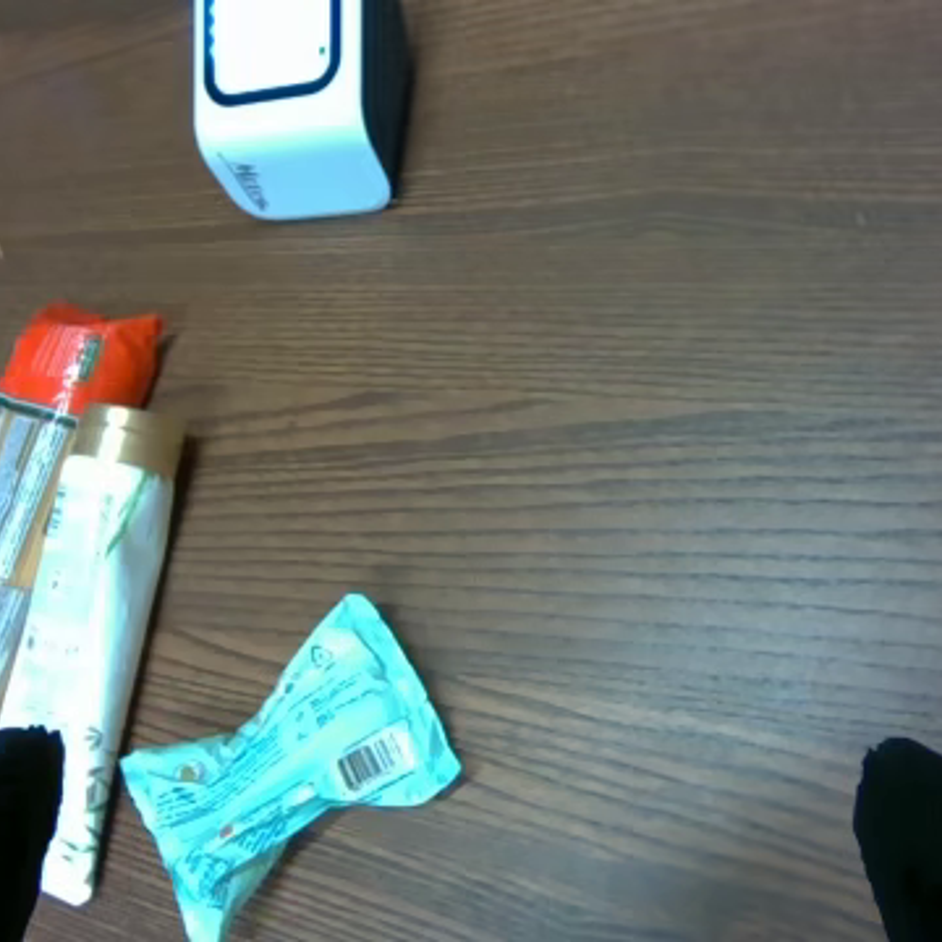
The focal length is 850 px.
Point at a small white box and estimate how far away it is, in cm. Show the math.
Location: (299, 69)
Edge pixels: (194, 109), (404, 109)
Size in the image = 404 - 194 = 210 px
Actual size: about 10.0 cm
Depth = focal length * actual size / size in the image = 850 * 10.0 / 210 = 40.5 cm
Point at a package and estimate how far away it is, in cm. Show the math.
Location: (341, 747)
Edge pixels: (159, 850), (416, 679)
Size in the image = sqrt((416 - 159)^2 + (850 - 679)^2) = 309 px
Actual size: about 11.6 cm
Depth = focal length * actual size / size in the image = 850 * 11.6 / 309 = 31.9 cm
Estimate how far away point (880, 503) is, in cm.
31.2
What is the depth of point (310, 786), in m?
0.313
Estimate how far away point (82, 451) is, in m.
0.388
